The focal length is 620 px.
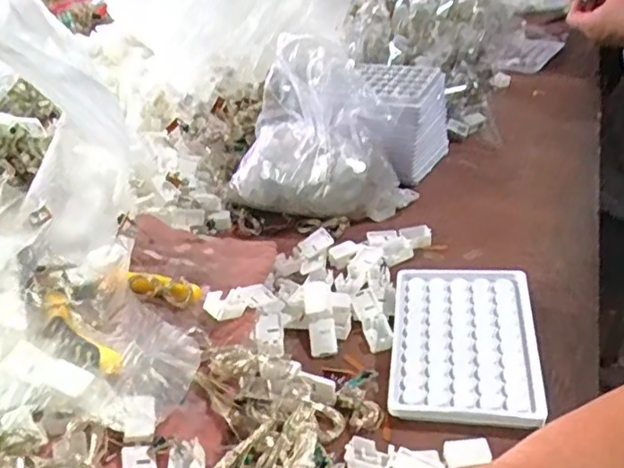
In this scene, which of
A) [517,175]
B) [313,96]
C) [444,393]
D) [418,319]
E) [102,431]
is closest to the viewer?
[102,431]

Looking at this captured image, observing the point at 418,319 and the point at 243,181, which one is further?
the point at 243,181

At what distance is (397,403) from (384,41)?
433 mm

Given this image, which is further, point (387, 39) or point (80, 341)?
point (387, 39)

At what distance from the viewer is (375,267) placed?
1.681 ft

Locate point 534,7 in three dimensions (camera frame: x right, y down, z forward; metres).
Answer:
(0.408, -0.416, 1.132)

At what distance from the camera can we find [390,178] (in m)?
0.59

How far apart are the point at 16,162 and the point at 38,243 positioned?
0.16 m

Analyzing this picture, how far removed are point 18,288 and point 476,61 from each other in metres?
0.56

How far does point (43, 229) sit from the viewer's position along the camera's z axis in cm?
41.9

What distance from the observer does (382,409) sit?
1.286 ft

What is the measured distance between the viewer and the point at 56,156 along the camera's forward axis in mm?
487

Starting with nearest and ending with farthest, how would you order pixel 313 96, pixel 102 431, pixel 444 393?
pixel 102 431 → pixel 444 393 → pixel 313 96

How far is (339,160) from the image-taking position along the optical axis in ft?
1.84

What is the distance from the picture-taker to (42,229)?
418mm

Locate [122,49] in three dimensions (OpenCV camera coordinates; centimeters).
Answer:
(-26.4, -25.7, 85.8)

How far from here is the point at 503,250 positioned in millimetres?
525

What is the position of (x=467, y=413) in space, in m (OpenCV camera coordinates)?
(0.095, 0.109, 0.376)

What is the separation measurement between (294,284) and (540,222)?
0.751 ft

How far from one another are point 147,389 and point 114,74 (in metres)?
0.57

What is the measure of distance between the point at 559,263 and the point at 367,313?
0.17 meters

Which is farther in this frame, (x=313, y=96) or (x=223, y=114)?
(x=223, y=114)

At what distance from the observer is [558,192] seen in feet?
1.98
